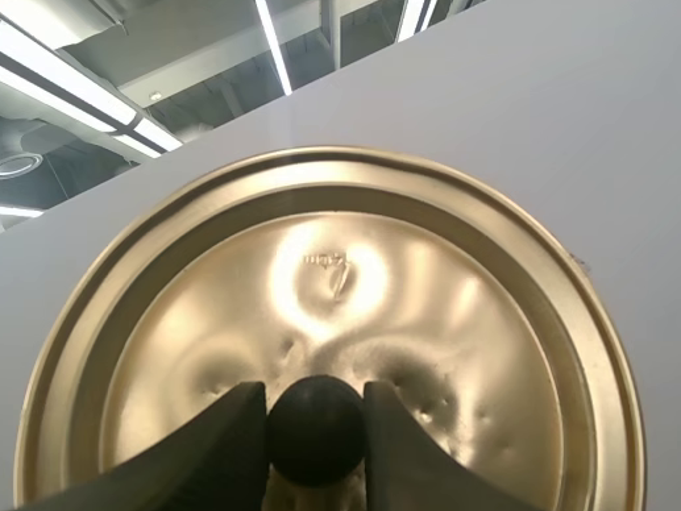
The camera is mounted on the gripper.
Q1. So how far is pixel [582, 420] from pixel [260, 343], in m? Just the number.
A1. 0.090

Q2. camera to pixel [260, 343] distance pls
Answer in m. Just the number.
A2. 0.144

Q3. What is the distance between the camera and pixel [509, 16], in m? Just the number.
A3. 0.195

